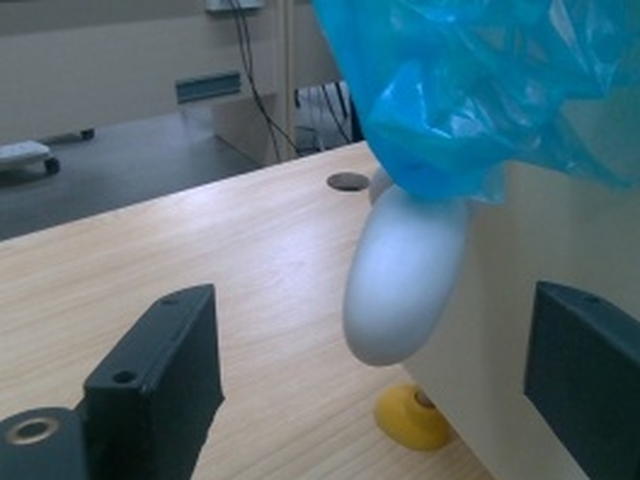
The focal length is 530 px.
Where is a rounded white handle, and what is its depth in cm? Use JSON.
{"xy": [401, 284], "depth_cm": 11.1}
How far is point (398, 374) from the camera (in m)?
0.353
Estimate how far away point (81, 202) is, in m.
1.726
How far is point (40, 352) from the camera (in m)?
0.361
